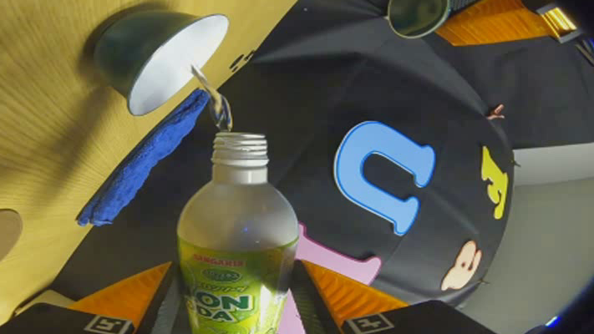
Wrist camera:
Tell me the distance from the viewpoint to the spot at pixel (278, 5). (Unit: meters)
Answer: The camera is 0.408 meters from the spot at pixel (278, 5).
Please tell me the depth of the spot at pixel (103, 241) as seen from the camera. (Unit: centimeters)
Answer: The spot at pixel (103, 241) sits about 38.8 centimeters away.
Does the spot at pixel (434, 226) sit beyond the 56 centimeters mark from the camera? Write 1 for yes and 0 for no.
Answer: 1
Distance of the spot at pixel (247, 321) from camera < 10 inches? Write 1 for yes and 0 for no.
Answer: 1
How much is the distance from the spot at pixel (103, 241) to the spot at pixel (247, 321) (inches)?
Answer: About 18.6 inches, straight-line.
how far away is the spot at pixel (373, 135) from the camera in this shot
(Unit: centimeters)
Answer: Approximately 68.1 centimeters.
